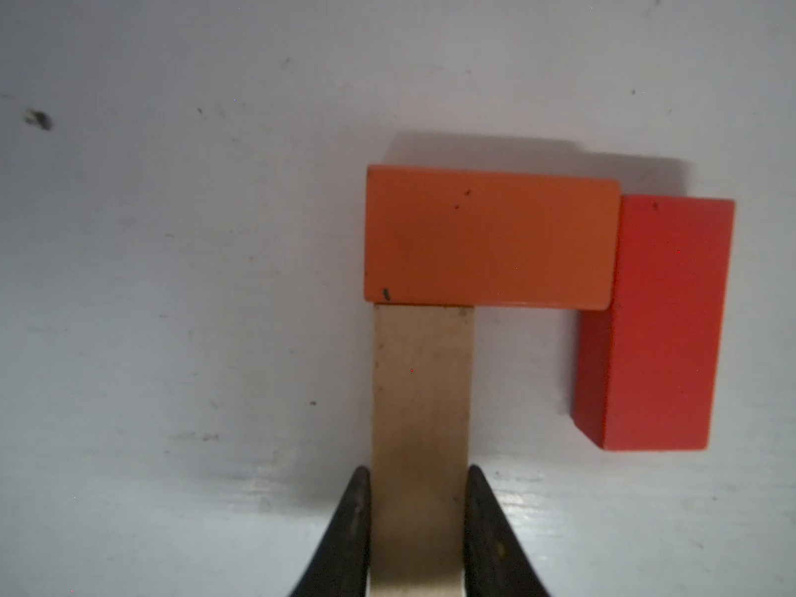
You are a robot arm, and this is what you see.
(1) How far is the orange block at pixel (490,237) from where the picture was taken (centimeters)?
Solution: About 7.8 centimeters.
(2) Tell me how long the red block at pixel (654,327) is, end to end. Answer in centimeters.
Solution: 5.9 centimeters or so.
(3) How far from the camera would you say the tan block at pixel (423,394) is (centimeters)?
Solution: The camera is 8.2 centimeters from the tan block at pixel (423,394).
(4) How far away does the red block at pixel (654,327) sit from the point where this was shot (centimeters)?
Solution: Around 8.2 centimeters.
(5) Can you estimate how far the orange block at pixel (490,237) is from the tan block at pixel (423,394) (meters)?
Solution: It's about 0.039 meters.
